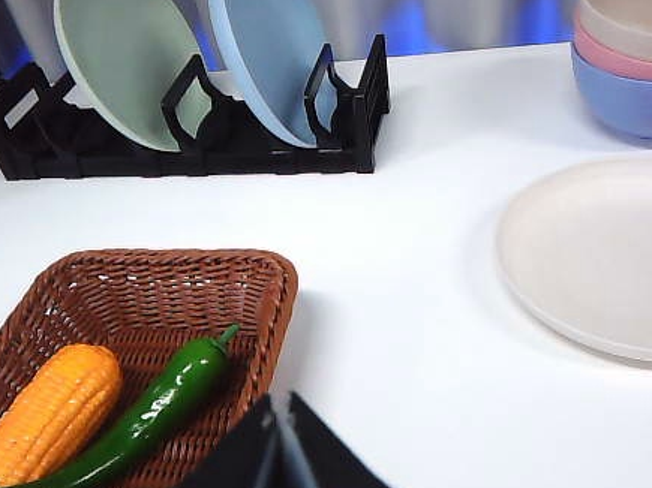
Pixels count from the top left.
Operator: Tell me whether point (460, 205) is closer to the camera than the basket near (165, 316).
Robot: no
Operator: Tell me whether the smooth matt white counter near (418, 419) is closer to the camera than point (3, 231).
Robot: yes
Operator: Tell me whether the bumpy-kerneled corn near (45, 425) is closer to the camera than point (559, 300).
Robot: yes
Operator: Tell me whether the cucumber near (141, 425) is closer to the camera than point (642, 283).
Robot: yes
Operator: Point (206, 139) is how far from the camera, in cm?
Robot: 66.3 cm
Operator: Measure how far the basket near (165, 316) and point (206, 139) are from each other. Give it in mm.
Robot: 239 mm
